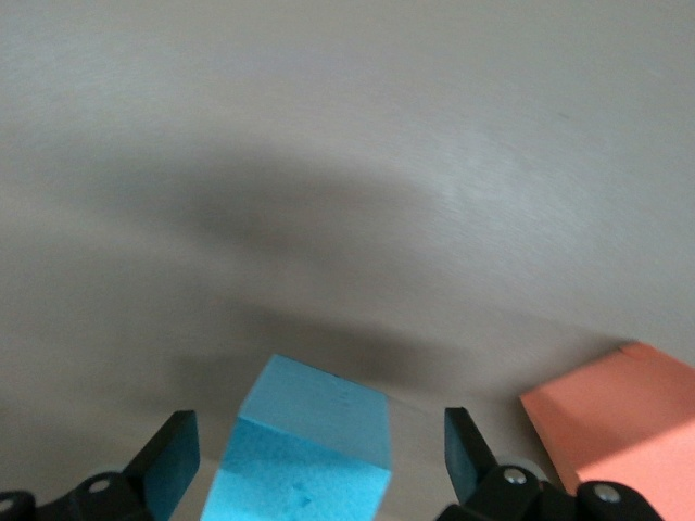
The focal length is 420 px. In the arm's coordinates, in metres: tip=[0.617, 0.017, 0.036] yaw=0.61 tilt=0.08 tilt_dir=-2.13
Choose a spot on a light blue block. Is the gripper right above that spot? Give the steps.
Light blue block: at (310, 452)
Spot straight below the gripper: (321, 415)
Gap right in the picture ≈ -0.001 m
Gap up in the picture ≈ -0.002 m
Picture right, in the arm's axes = (cos(yaw), sin(yaw)) = (cos(0.61), sin(0.61)) = (0.820, 0.573)
Picture up, in the arm's axes = (-sin(yaw), cos(yaw)) = (-0.573, 0.820)
Move = gap right × picture right + gap up × picture up = -0.001 × (0.820, 0.573) + (-0.002) × (-0.573, 0.820) = (0.000, -0.002) m
New position = tip + move = (0.617, 0.017) + (0.000, -0.002) = (0.617, 0.015) m
Distance to move = √(0.000² + (-0.002)²) = 0.002 m
Lined up (within 0.02 m)? 0.002 < 0.02, so yes
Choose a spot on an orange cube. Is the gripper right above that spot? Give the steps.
Orange cube: at (619, 419)
Spot straight below the gripper: (321, 415)
Gap right in the picture ≈ 0.113 m
Gap up in the picture ≈ 0.001 m
Picture right, in the arm's axes = (cos(yaw), sin(yaw)) = (cos(0.61), sin(0.61)) = (0.820, 0.573)
Picture up, in the arm's axes = (-sin(yaw), cos(yaw)) = (-0.573, 0.820)
Move = gap right × picture right + gap up × picture up = 0.113 × (0.820, 0.573) + 0.001 × (-0.573, 0.820) = (0.092, 0.066) m
New position = tip + move = (0.617, 0.017) + (0.092, 0.066) = (0.709, 0.083) m
Distance to move = √(0.092² + 0.066²) = 0.113 m
Lined up (within 0.02 m)? 0.113 ≥ 0.02, so no
